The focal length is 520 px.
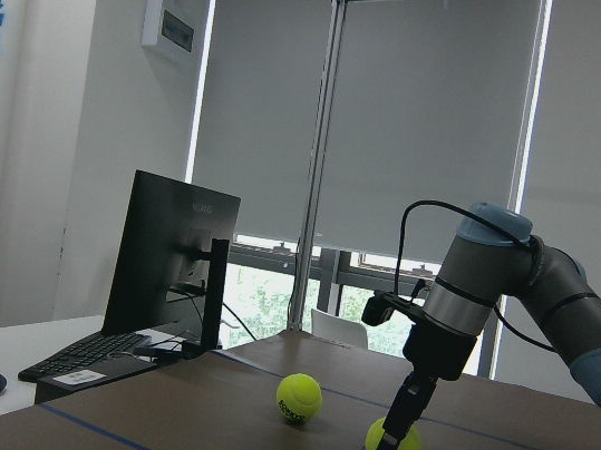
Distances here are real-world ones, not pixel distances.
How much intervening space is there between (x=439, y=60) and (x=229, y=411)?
6.592 ft

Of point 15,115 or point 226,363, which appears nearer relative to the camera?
point 226,363

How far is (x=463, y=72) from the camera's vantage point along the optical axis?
2.300 m

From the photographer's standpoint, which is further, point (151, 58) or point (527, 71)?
point (151, 58)

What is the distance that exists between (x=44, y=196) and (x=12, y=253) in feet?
0.961

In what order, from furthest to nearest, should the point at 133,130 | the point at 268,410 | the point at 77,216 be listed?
the point at 133,130
the point at 77,216
the point at 268,410

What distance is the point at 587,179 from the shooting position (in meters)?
2.094

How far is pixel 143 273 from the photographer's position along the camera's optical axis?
0.995m

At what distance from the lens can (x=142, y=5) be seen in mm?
2323

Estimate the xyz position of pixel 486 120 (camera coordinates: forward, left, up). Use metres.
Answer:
(2.265, -0.806, 0.451)

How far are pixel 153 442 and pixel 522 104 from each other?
6.884 ft

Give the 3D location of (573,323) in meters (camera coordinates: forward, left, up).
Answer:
(0.561, -0.296, -0.107)

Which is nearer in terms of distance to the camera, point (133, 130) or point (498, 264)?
point (498, 264)

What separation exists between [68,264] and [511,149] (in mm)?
1928

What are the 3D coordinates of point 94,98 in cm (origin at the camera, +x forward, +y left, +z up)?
(215.1, 85.4, 52.4)

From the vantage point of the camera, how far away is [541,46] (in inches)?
86.27

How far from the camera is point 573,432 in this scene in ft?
2.937

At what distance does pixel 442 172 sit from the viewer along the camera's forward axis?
91.52 inches

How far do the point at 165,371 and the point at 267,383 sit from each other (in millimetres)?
178

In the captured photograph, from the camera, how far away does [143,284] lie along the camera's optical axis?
1.002 m

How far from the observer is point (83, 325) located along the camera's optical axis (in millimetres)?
1461

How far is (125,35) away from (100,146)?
0.498m

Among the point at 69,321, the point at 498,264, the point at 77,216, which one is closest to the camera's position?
the point at 498,264
